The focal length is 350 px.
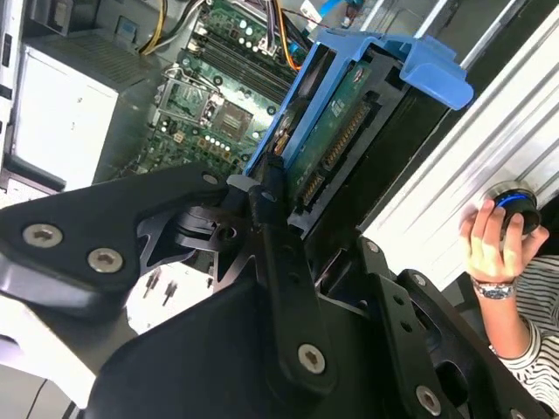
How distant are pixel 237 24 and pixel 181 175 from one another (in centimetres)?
35.0

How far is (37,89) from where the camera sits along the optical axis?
0.300m

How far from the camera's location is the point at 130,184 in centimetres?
9.0

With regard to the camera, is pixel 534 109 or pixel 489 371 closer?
pixel 489 371

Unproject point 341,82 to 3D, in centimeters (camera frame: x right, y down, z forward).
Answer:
(2.4, -4.8, 13.1)

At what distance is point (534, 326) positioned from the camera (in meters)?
0.652

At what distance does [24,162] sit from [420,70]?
0.379 metres

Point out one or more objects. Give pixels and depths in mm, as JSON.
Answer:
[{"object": "disk", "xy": [336, 131], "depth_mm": 117}, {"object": "motherboard", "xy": [218, 95], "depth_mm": 431}]

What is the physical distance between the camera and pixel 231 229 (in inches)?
4.29

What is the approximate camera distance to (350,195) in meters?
0.121

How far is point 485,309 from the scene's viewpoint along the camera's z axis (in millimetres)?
593

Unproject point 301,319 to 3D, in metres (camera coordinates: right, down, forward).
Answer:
(0.005, 0.023, 0.071)

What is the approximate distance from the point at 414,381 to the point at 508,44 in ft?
0.903

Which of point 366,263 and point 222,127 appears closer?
point 366,263

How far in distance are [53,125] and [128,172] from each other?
13.5 cm

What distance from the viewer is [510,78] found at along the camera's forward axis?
0.424m

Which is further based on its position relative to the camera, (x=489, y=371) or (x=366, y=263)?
(x=366, y=263)

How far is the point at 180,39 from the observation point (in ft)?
1.344
